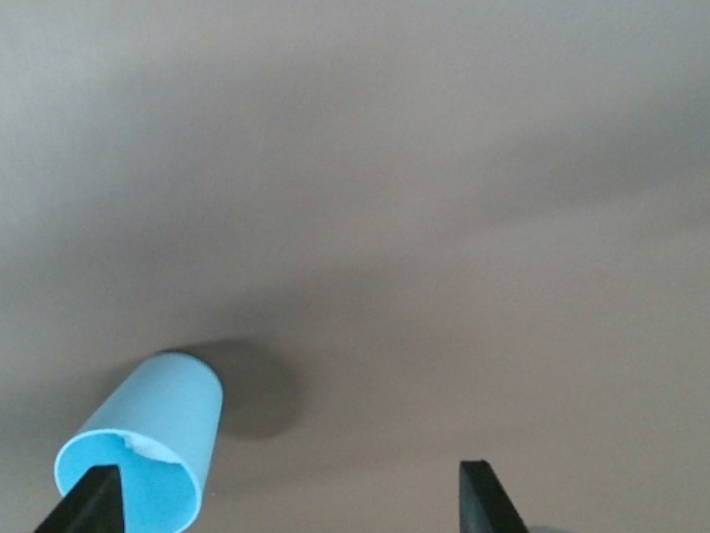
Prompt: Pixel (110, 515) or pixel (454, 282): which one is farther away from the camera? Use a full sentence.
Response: Of the pair pixel (110, 515) and pixel (454, 282), the one farther out is pixel (454, 282).

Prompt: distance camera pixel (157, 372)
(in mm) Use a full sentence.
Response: In this image, the depth of pixel (157, 372) is roughly 312 mm.

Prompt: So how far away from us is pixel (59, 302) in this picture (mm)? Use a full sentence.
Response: In camera coordinates, pixel (59, 302) has a depth of 335 mm.

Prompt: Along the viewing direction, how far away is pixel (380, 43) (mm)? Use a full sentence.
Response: Pixel (380, 43) lies at roughly 266 mm from the camera.

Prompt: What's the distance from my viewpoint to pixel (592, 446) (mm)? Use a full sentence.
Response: Pixel (592, 446) is at a depth of 361 mm.

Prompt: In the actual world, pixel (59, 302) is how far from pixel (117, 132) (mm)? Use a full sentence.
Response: Pixel (117, 132) lies at a distance from pixel (59, 302) of about 116 mm.

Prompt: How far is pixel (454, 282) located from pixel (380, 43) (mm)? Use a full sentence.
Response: As the crow flies, pixel (454, 282) to pixel (380, 43) is 130 mm.

